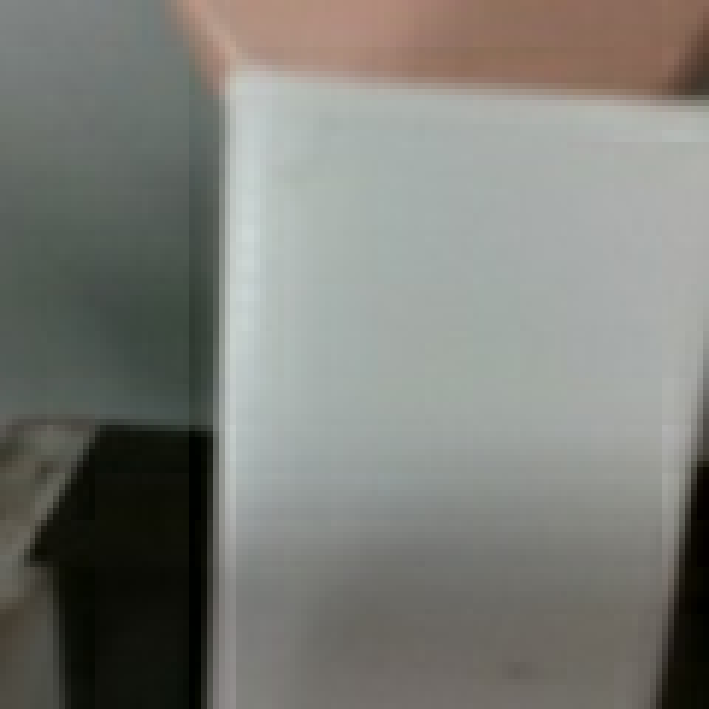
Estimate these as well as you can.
i need the depth for the spot at pixel (8, 398)
Report lengths in centimeters. No need to be exact. Return JSON.
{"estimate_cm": 16}

